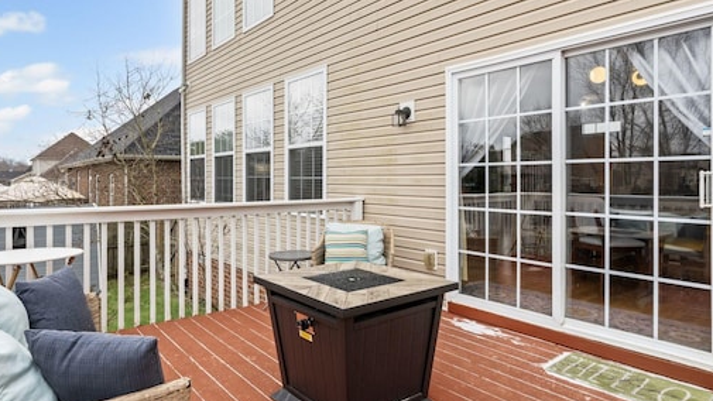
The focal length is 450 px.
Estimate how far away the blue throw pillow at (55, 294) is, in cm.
200.0
